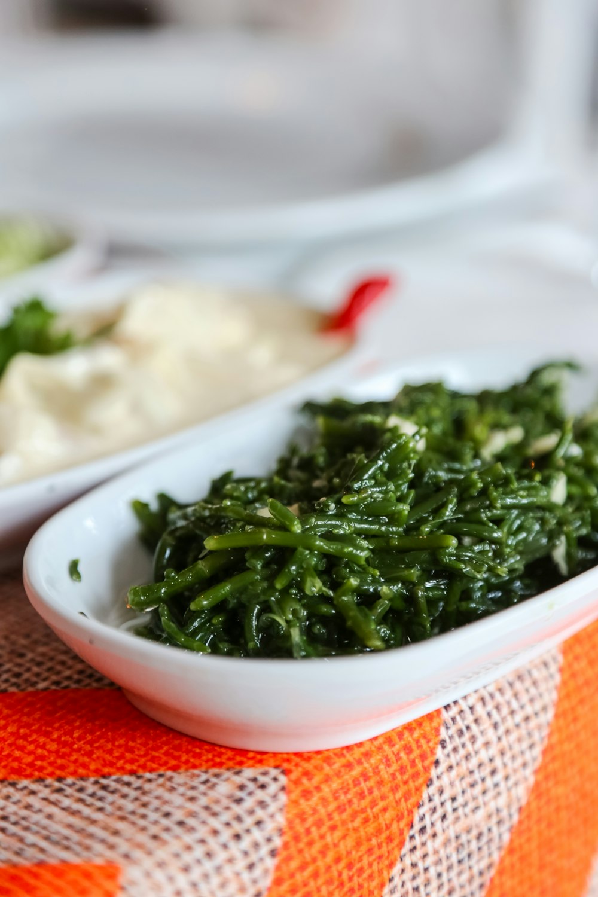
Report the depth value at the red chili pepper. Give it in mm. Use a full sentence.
The depth at the red chili pepper is 458 millimeters.
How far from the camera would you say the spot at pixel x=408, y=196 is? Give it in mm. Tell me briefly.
The depth of the spot at pixel x=408, y=196 is 579 millimeters.
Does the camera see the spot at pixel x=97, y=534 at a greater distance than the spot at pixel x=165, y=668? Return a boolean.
True
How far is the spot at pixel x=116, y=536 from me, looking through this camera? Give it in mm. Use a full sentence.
From where the picture was taken, the spot at pixel x=116, y=536 is about 346 millimeters away.
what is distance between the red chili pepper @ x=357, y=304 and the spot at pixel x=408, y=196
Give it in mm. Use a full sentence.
The distance of the red chili pepper @ x=357, y=304 from the spot at pixel x=408, y=196 is about 136 millimeters.
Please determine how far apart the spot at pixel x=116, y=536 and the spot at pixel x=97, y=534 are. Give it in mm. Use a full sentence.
Measured point to point, the spot at pixel x=116, y=536 and the spot at pixel x=97, y=534 are 6 millimeters apart.
